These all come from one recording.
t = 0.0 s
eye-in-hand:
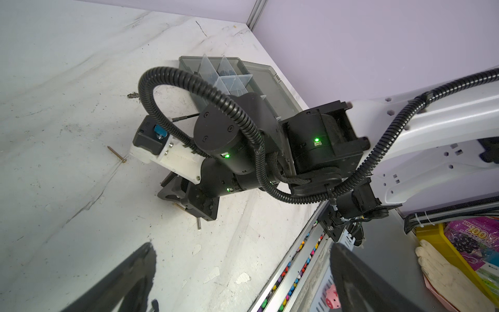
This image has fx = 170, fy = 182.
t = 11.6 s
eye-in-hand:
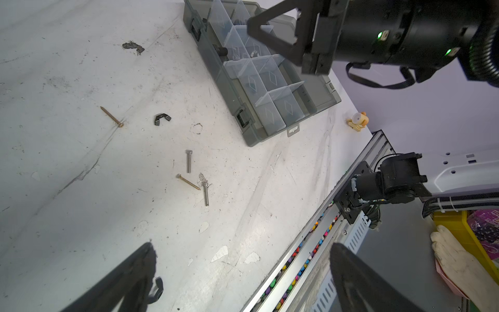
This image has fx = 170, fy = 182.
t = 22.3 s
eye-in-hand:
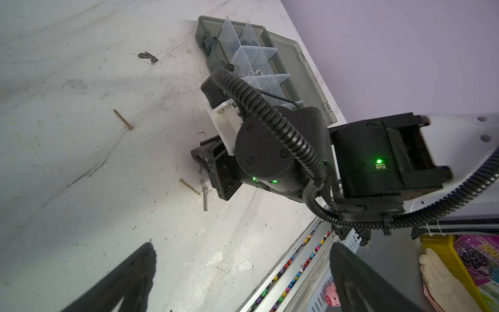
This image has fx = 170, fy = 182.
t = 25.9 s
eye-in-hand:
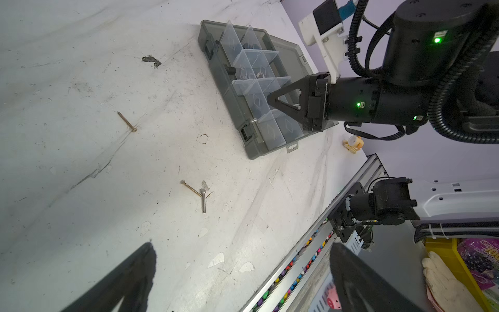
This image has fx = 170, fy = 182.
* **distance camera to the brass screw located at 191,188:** 294 millimeters
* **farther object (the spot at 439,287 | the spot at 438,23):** the spot at 439,287
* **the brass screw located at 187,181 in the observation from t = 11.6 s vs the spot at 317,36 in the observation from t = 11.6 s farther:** the brass screw located at 187,181 in the observation from t = 11.6 s
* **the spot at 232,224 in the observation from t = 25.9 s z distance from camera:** 311 millimeters
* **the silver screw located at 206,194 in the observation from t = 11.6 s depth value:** 287 millimeters
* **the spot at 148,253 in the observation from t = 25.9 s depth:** 87 millimeters
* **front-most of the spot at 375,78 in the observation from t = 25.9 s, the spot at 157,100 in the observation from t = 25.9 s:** the spot at 375,78 in the observation from t = 25.9 s
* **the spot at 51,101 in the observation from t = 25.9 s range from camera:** 240 millimeters
